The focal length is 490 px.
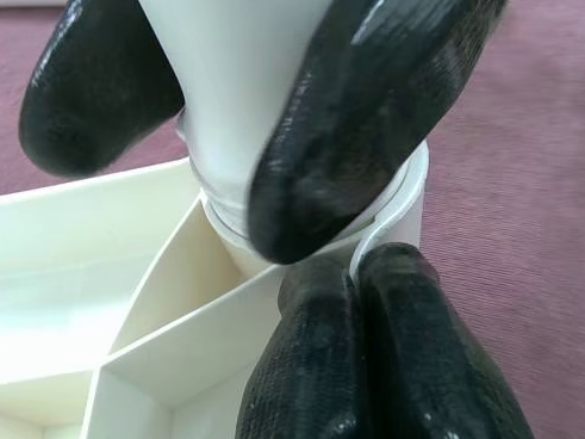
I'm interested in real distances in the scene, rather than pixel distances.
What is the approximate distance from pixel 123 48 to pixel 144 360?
0.075 m

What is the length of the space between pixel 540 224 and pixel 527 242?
10mm

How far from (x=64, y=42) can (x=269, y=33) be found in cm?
4.2

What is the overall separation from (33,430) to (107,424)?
0.055 metres

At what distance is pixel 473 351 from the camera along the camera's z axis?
0.060m

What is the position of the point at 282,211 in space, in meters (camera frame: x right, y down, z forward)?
(-0.001, -0.001, 0.066)

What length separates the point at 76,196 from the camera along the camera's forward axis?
6.97 inches

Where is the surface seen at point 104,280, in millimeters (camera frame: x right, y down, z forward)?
(-70, 23, 184)

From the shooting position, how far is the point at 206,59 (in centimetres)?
7.2

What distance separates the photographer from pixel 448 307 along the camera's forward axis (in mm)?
68

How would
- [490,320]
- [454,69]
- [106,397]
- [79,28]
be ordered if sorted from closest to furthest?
1. [454,69]
2. [79,28]
3. [106,397]
4. [490,320]

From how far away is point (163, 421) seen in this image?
5.48 inches

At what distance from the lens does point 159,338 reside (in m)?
0.117

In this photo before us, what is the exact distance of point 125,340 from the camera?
0.422 feet

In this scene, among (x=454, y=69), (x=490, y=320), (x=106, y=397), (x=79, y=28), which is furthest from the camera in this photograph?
(x=490, y=320)

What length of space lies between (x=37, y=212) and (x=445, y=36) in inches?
6.67

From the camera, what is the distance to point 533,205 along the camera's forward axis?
0.187 meters

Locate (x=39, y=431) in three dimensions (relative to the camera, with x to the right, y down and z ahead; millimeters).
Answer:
(-82, 69, 158)

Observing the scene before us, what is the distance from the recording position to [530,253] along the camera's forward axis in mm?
174

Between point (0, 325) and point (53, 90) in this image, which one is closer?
point (53, 90)

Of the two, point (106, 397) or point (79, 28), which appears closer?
point (79, 28)

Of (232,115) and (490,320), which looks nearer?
(232,115)

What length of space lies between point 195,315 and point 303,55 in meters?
0.069
